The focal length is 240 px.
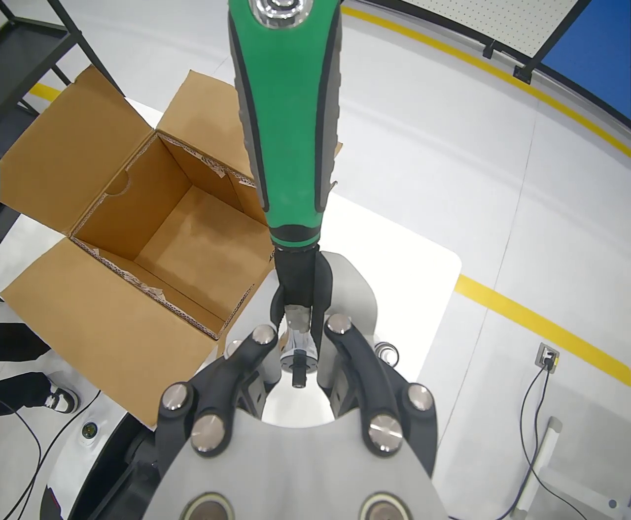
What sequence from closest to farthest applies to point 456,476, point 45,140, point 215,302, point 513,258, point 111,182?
point 45,140 < point 111,182 < point 215,302 < point 456,476 < point 513,258

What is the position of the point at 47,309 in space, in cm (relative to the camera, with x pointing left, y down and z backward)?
(34.3, 5.7, -30.8)

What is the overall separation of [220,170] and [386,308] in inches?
16.30

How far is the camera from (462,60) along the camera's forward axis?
154.0 centimetres

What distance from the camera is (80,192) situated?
0.353m

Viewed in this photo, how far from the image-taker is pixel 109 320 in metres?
0.313

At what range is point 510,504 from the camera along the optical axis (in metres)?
0.888

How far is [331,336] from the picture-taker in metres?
0.083

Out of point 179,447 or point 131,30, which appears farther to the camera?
point 131,30

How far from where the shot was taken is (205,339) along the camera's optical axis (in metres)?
0.319

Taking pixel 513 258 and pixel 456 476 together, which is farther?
pixel 513 258

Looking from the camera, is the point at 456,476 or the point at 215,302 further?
the point at 456,476

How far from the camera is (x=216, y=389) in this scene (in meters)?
0.068

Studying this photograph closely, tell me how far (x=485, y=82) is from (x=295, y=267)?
2.300 meters

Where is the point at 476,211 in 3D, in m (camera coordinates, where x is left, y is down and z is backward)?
(-0.936, -0.291, -1.227)

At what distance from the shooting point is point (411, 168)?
4.257ft

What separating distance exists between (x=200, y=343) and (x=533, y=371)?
1.439 m

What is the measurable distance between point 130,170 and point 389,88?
1690 mm

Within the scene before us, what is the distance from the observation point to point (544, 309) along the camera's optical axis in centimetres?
109.4

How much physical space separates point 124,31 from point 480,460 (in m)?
3.353

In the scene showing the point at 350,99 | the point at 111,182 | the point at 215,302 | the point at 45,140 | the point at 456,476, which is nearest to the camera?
the point at 45,140

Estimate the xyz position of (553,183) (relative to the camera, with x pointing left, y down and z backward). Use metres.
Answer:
(-1.509, -0.504, -1.283)

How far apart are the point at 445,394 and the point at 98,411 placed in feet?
4.106
